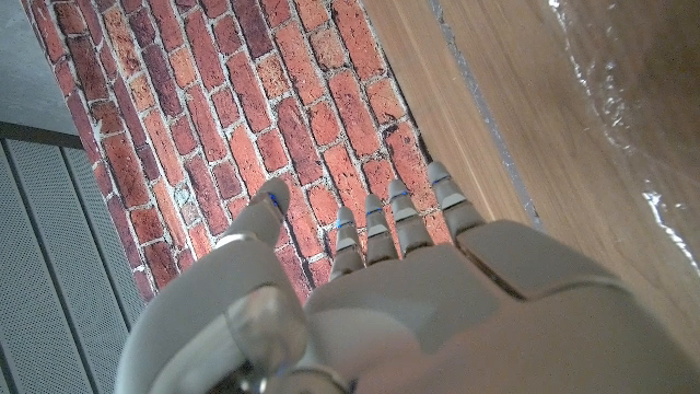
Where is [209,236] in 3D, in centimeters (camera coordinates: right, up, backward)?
(-34.0, -7.7, -61.3)

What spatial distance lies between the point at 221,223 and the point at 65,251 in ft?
3.624

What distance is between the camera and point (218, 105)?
588 millimetres

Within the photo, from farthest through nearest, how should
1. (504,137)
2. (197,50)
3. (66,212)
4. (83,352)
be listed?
1. (66,212)
2. (83,352)
3. (197,50)
4. (504,137)

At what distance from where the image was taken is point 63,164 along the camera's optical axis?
3.894ft

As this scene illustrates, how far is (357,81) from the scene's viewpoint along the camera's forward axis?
1.726ft

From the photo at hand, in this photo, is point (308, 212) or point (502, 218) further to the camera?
point (308, 212)

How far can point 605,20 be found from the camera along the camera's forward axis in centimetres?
11.2

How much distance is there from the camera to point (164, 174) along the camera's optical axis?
63.4 cm

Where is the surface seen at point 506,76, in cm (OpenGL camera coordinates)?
(12.7, 9.2, -19.0)

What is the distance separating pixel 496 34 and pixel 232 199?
57.4 cm

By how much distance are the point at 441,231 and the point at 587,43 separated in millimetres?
412

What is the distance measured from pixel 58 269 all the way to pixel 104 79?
0.934 meters

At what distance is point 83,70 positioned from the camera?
65.9 cm

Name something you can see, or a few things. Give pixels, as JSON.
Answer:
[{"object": "plastic wrap", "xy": [645, 99]}]

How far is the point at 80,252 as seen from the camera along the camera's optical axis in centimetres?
115.1

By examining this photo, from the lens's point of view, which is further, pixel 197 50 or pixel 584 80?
pixel 197 50

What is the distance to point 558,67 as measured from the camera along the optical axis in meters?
0.145
